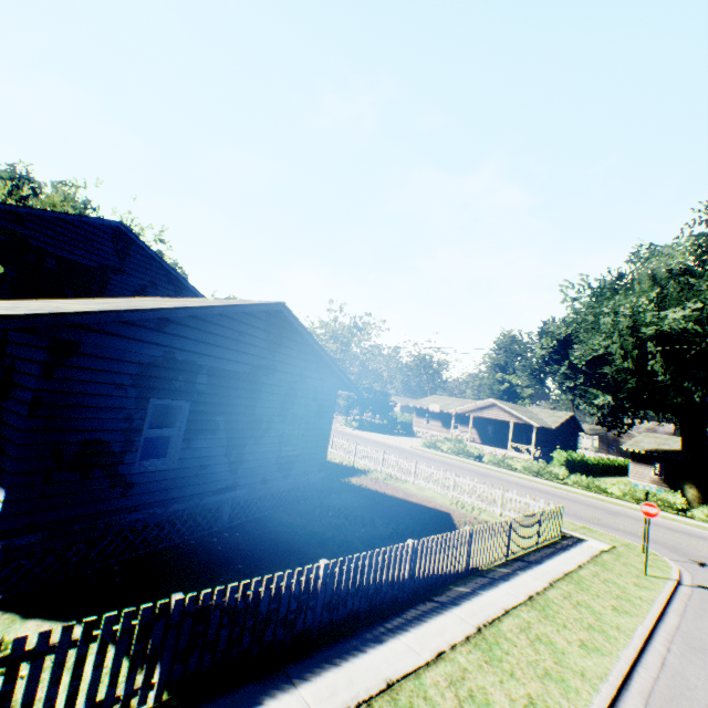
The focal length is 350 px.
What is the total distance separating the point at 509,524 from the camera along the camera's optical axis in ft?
36.9

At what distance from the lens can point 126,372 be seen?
7309 mm

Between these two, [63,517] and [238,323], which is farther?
[238,323]

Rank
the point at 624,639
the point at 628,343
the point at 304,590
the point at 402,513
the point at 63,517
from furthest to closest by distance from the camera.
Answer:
the point at 628,343, the point at 402,513, the point at 624,639, the point at 63,517, the point at 304,590

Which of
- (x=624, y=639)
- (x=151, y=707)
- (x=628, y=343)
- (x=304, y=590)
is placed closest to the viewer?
(x=151, y=707)

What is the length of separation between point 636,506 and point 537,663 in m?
24.5

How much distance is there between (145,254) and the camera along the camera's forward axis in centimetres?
1730

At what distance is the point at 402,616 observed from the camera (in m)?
7.11

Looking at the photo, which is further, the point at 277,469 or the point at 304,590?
the point at 277,469

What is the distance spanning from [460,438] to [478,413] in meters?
3.84

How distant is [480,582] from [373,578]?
3802 mm

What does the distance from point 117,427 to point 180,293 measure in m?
13.6

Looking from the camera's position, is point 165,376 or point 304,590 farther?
point 165,376

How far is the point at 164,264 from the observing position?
17641mm

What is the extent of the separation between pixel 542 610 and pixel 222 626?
24.1ft

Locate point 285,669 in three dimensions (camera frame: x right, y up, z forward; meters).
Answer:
(-1.02, -4.73, 5.30)

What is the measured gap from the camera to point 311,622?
6.12m

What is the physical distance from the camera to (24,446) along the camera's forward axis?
5.96 m

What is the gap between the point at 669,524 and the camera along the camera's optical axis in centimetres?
2050

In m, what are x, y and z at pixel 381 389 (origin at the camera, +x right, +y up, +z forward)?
(4.02, -5.34, 52.56)

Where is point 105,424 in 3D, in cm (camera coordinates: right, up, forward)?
(-494, -140, 704)

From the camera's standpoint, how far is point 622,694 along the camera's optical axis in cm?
613

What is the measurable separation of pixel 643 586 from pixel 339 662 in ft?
34.2
